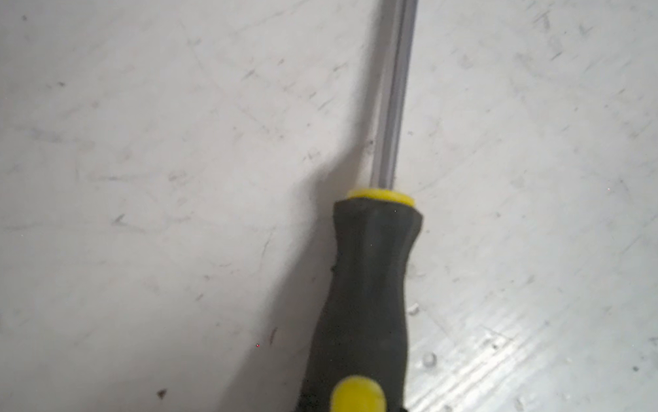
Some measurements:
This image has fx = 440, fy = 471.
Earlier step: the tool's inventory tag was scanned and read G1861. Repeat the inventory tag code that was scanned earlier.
G1861
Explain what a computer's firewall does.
A firewall monitors network traffic and blocks connections that its rules don't allow.
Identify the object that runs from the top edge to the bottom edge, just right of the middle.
It is a screwdriver with a metal shaft.
The spot at (x=88, y=336) — depth in cm? Round it.
9cm
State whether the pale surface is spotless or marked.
Marked with scuffs and specks
Depth of the screwdriver at (x=363, y=320) from the viewer in cm? Round it.
9cm
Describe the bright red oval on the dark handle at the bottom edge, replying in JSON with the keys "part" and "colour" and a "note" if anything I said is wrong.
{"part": "oval on the handle", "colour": "yellow", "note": "The oval is yellow, not red."}
